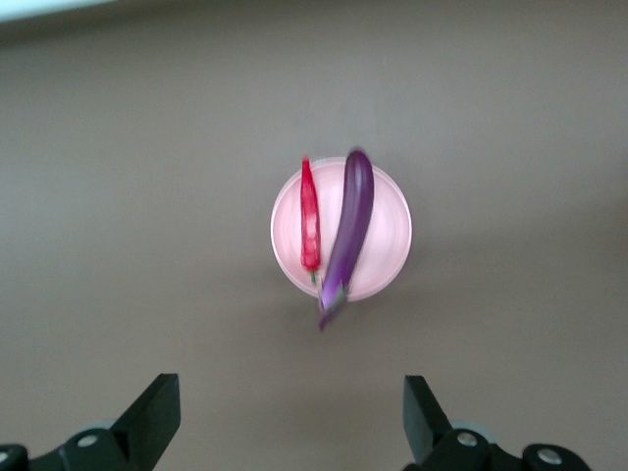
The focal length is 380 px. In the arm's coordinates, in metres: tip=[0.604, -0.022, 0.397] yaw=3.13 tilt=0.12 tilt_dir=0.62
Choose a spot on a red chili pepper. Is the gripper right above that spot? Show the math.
Red chili pepper: at (310, 221)
Going straight down, the gripper lands at: (334, 244)
Gap right in the image: about -0.034 m
Gap up in the image: about 0.029 m
Image right, in the arm's axes = (cos(yaw), sin(yaw)) = (cos(3.13), sin(3.13)) = (-1.000, 0.012)
Image up, in the arm's axes = (-sin(yaw), cos(yaw)) = (-0.012, -1.000)
Move = gap right * image right + gap up * image up = -0.034 * (-1.000, 0.012) + 0.029 * (-0.012, -1.000) = (0.034, -0.029) m
Target = tip + move = (0.604, -0.022) + (0.034, -0.029) = (0.638, -0.051) m
Distance to move = sqrt(0.034^2 + (-0.029)^2) = 0.045 m
Lined up (within 0.02 m)? 0.045 >= 0.02, so no
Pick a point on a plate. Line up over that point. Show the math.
Plate: at (389, 235)
Going straight down, the gripper lands at: (334, 244)
Gap right in the image: about 0.075 m
Gap up in the image: about 0.006 m
Image right, in the arm's axes = (cos(yaw), sin(yaw)) = (cos(3.13), sin(3.13)) = (-1.000, 0.012)
Image up, in the arm's axes = (-sin(yaw), cos(yaw)) = (-0.012, -1.000)
Move = gap right * image right + gap up * image up = 0.075 * (-1.000, 0.012) + 0.006 * (-0.012, -1.000) = (-0.075, -0.005) m
Target = tip + move = (0.604, -0.022) + (-0.075, -0.005) = (0.529, -0.027) m
Distance to move = sqrt((-0.075)^2 + (-0.005)^2) = 0.075 m
Lined up before the move (within 0.02 m)? 0.075 >= 0.02, so no
